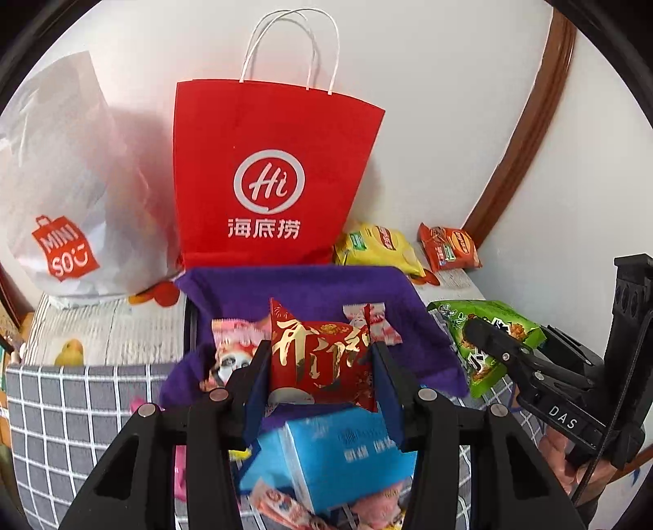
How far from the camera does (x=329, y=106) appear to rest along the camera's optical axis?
21.8 cm

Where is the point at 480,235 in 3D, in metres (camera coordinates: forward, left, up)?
(0.604, -0.449, 0.137)

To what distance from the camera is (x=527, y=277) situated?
0.483 meters

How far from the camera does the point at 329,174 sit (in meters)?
0.283

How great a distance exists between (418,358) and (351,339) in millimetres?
264

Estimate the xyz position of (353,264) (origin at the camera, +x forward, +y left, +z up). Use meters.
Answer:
(0.395, -0.050, 0.030)

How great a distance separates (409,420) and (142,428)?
82mm

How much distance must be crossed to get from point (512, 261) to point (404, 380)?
2.158ft

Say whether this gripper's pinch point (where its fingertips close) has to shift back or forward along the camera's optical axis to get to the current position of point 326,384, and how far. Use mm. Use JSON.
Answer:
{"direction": "back", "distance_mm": 31}

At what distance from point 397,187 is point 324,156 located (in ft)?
0.828

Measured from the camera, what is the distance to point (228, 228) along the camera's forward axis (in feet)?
0.984

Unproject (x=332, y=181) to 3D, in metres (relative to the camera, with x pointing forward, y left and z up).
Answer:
(0.292, -0.012, 0.126)

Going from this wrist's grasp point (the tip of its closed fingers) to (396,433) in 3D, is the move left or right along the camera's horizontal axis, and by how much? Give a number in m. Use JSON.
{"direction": "right", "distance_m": 0.024}

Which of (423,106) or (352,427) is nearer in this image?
(352,427)

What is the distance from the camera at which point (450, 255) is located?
52.2 centimetres

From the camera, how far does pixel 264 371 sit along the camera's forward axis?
0.303ft

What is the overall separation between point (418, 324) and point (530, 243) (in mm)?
431

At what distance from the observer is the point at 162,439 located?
5.4 centimetres

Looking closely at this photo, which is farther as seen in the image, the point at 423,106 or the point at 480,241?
the point at 480,241

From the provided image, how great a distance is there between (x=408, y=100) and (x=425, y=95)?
0.038 meters

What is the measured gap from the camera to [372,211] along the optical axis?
49.1 centimetres

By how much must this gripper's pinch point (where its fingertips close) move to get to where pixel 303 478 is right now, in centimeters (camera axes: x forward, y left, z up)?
(2.4, 1.4, -11.9)

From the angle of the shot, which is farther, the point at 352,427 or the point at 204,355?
the point at 204,355

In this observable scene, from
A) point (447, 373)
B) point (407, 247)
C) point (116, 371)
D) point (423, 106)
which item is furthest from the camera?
point (407, 247)

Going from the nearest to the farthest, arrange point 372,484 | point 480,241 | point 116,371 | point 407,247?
point 372,484 → point 116,371 → point 407,247 → point 480,241

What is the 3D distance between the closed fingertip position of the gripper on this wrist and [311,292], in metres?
0.239

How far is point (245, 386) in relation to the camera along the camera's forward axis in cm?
7.8
